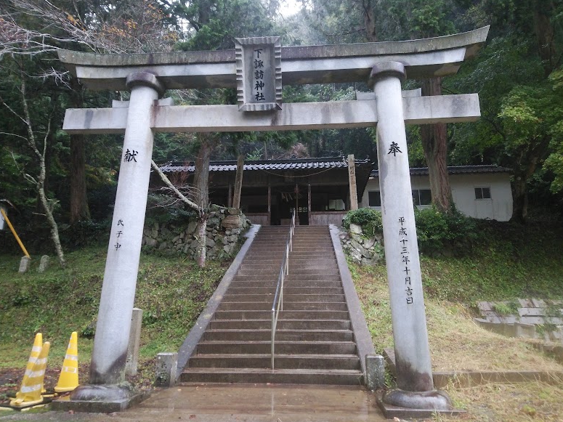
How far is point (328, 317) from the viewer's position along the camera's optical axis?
27.4 feet

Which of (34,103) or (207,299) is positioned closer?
(207,299)

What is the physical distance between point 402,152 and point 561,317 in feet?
29.8

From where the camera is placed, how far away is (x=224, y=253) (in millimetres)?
13120

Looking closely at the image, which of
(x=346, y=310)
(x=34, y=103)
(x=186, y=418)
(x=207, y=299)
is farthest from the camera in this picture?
(x=34, y=103)

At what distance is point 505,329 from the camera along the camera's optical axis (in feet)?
33.2

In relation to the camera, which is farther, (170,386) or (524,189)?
(524,189)

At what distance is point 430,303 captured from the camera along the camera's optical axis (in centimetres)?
1079

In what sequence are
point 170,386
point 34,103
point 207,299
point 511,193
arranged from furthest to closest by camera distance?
point 511,193 > point 34,103 > point 207,299 > point 170,386

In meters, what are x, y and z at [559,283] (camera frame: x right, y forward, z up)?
(9.73, 12.62, -2.54)

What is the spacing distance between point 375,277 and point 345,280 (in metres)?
2.35

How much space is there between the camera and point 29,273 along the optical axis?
12.7m

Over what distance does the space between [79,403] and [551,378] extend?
668 cm

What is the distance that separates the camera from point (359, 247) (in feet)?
43.6

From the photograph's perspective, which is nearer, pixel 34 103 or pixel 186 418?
pixel 186 418

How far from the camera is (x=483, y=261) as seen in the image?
13.6m

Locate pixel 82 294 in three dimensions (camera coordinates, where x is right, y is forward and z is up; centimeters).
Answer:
(-608, 1106, -255)

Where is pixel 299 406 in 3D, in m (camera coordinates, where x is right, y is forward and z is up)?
(0.26, 5.12, -2.77)

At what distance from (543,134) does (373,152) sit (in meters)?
15.3

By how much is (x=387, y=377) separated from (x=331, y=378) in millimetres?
947

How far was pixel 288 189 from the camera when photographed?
791 inches

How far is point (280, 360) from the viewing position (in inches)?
269

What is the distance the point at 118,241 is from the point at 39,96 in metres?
11.5
